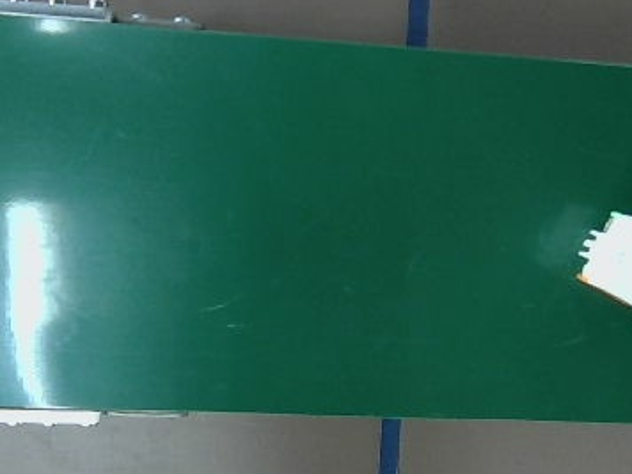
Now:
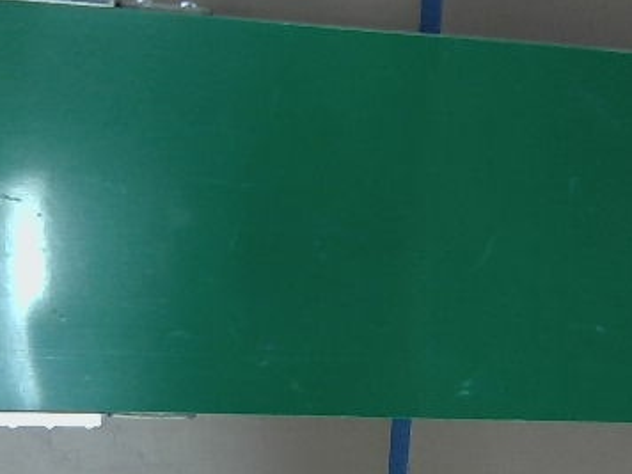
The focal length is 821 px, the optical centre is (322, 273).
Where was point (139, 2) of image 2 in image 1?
[135, 18]
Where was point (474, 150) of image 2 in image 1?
[456, 157]
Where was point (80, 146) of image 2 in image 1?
[78, 154]
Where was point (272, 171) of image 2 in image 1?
[262, 178]
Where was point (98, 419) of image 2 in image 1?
[96, 418]
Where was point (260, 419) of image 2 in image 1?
[253, 422]
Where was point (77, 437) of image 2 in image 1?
[75, 438]
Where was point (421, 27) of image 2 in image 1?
[408, 42]
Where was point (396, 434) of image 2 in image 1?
[387, 436]
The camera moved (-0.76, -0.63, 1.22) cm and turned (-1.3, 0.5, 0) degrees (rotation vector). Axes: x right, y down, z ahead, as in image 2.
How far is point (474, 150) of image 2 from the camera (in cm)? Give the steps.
Same point in image 1: (456, 157)
Lens distortion: small
With the camera's turn undone = (456, 157) rotated by (1.3, -0.5, 0) degrees = (449, 138)
Parallax in x = 449 - 474 = -25 px
Pixels from centre = 449 - 322 = 127 px
Depth = (focal length * move right - pixels from centre * move ahead) / parallax = (821 * (-0.76) - 127 * 1.22) / (-25) = (-623.96 - 154.94) / (-25) = -778.9 / (-25) = 31.2 cm
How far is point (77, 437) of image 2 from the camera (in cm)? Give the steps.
Same point in image 1: (75, 438)
Lens distortion: small
With the camera's turn undone = (75, 438) rotated by (1.3, -0.5, 0) degrees = (68, 419)
Parallax in y = 419 - 437 = -18 px
Pixels from centre = 419 - 273 = 146 px
Depth = (focal length * move down - pixels from centre * move ahead) / parallax = (821 * (-0.63) - 146 * 1.22) / (-18) = (-517.23 - 178.12) / (-18) = -695.35 / (-18) = 38.6 cm
